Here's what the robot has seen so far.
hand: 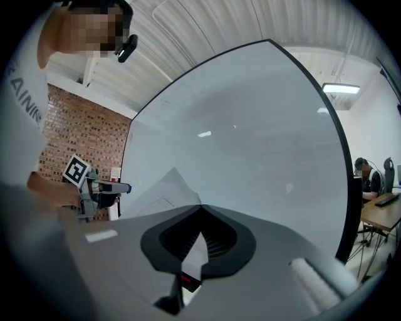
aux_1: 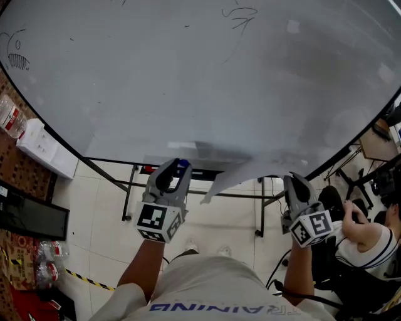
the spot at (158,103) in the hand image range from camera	49 centimetres
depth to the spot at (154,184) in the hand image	34 centimetres
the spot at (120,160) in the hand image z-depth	165 centimetres
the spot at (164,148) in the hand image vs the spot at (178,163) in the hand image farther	the spot at (164,148) in the hand image
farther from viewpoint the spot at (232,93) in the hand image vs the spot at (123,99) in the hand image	the spot at (123,99) in the hand image
